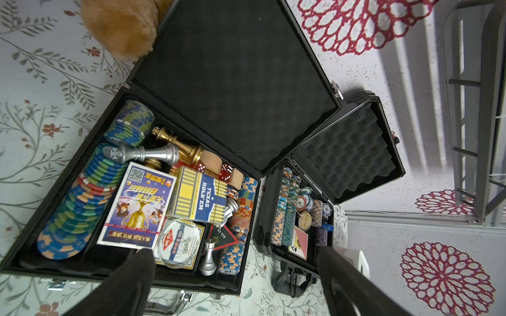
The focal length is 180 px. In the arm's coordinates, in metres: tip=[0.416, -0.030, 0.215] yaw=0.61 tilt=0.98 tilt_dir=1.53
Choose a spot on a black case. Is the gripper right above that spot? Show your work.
Black case: at (229, 80)
Where the gripper would land: (148, 228)
Offset right in the image ≈ 0.066 m
Offset up in the image ≈ 0.187 m
Image right, in the arm's axes = (cos(yaw), sin(yaw)) = (cos(0.61), sin(0.61)) = (0.820, 0.573)
Image up, in the arm's axes = (-sin(yaw), cos(yaw)) = (-0.573, 0.820)
Move = offset right × image right + offset up × image up = 0.066 × (0.820, 0.573) + 0.187 × (-0.573, 0.820) = (-0.053, 0.191) m
Target = tip + move = (0.416, -0.030) + (-0.053, 0.191) = (0.363, 0.161) m
Distance to move = √((-0.053)² + 0.191²) = 0.198 m
Lined up (within 0.02 m)? 0.198 ≥ 0.02, so no
